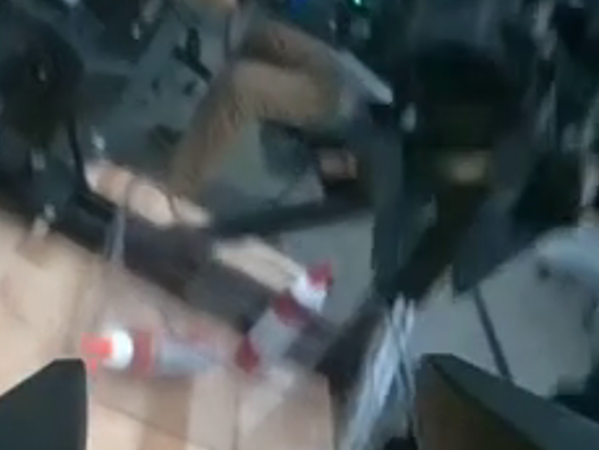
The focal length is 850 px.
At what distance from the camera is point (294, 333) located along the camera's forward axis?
2.529 ft

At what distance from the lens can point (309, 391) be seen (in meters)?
0.781

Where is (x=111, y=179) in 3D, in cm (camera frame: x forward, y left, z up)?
(87.0, 19.8, 4.8)

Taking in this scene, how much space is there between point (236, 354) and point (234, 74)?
1.744 m

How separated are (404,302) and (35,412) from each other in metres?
0.712

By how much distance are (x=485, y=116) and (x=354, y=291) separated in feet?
1.149

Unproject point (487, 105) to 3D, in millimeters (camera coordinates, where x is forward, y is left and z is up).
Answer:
(473, -99, 63)

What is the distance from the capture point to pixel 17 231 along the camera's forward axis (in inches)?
27.92

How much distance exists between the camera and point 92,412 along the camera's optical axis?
587mm

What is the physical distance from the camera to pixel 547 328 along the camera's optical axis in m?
4.213

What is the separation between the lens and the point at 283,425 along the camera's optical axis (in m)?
0.717

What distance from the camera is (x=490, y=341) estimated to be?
369.7cm

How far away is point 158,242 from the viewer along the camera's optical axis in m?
0.773

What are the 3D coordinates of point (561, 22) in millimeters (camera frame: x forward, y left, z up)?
(488, -140, 110)

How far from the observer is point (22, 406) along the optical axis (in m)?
0.084
